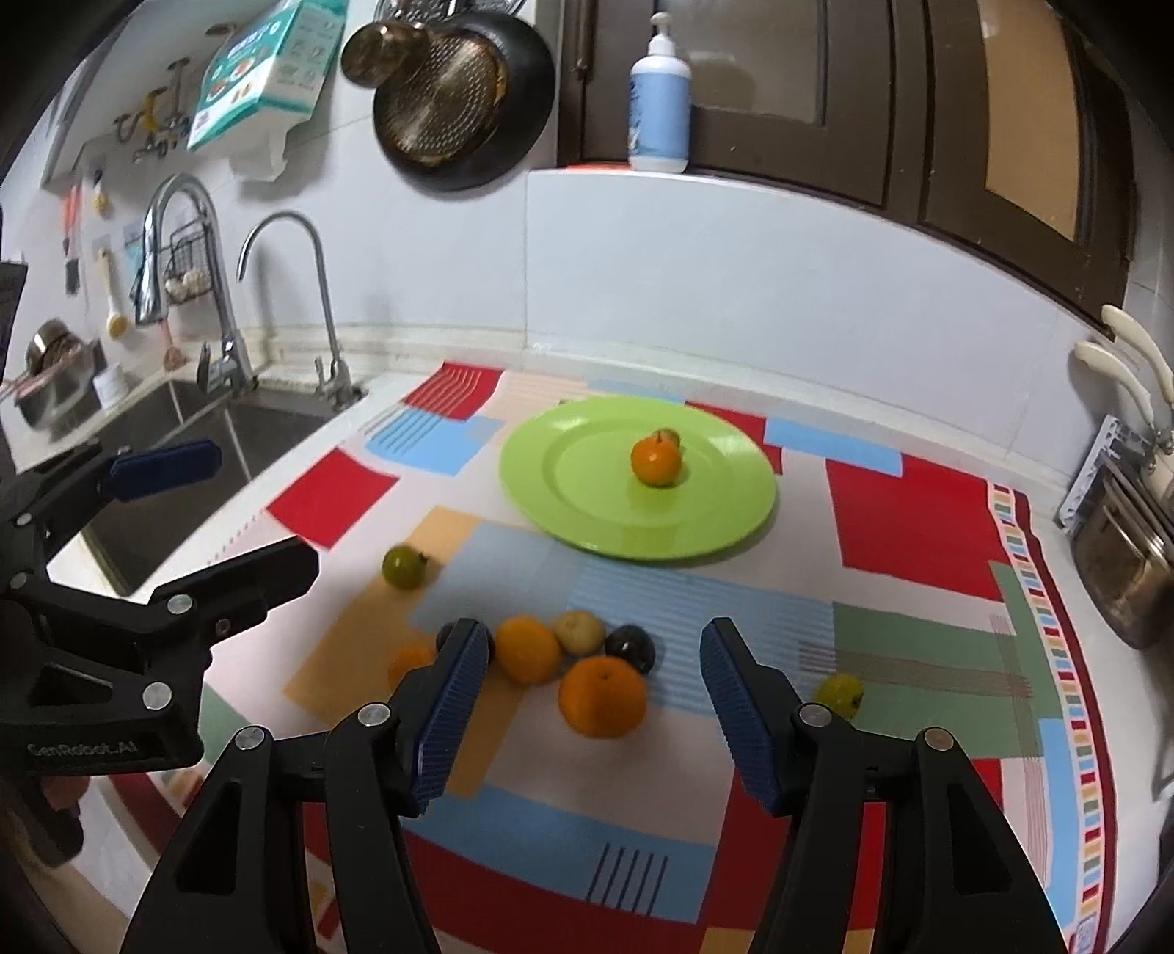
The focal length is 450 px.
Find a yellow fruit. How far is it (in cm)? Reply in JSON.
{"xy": [527, 647], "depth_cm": 21.1}
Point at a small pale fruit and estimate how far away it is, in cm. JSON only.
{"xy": [580, 634], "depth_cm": 22.2}
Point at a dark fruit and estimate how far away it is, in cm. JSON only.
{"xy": [629, 643], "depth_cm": 21.7}
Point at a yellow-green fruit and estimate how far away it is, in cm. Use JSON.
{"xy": [405, 568], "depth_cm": 25.7}
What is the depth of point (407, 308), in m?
0.51
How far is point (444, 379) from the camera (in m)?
0.49
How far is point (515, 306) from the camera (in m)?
0.47
